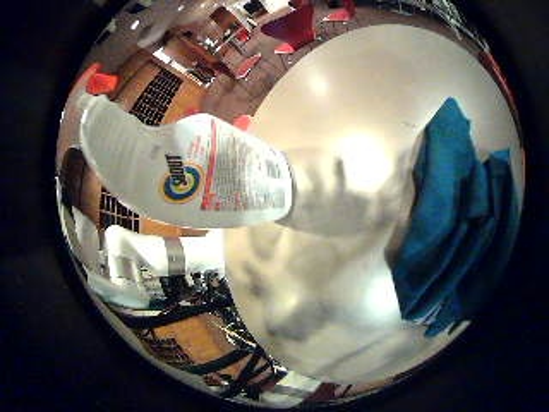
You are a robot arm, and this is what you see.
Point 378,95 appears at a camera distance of 15.3 centimetres.
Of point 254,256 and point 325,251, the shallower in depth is point 325,251.
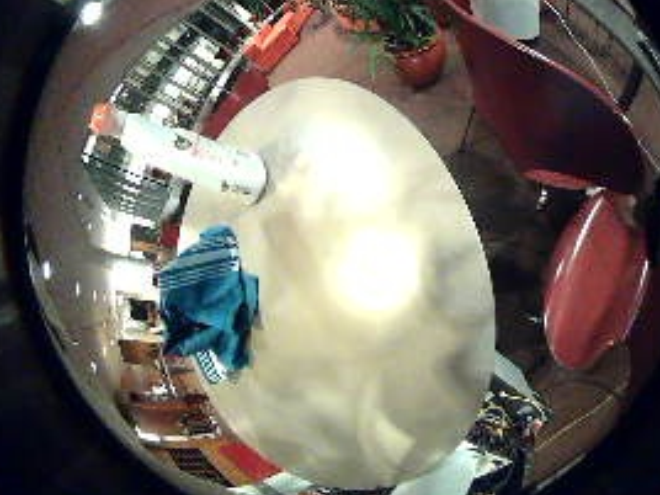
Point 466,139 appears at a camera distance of 64.8 centimetres.
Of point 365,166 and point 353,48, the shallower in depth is point 365,166.
